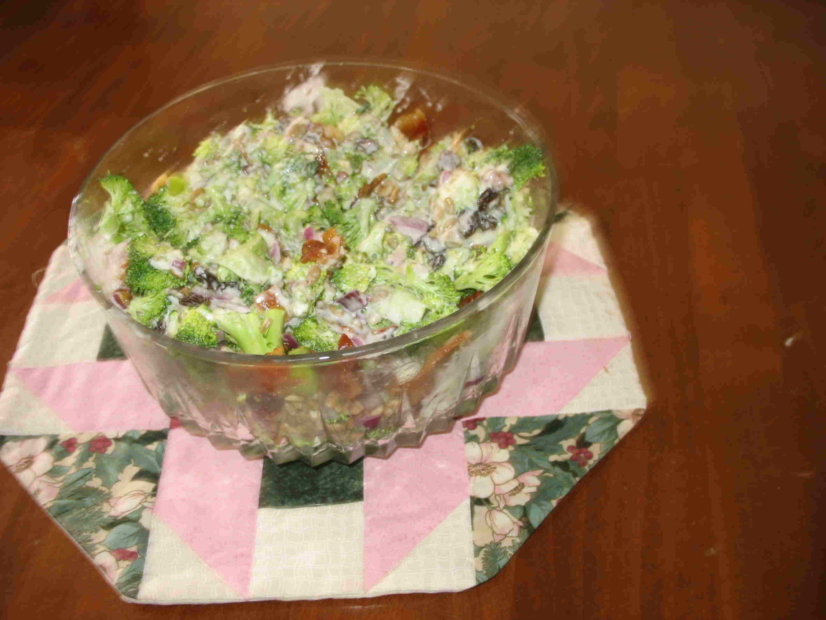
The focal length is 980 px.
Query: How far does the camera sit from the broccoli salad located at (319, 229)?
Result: 486 mm, roughly.
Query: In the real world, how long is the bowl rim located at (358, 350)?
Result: Best guess, 201 mm.
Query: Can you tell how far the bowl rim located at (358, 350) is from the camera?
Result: I'd say 374 mm.
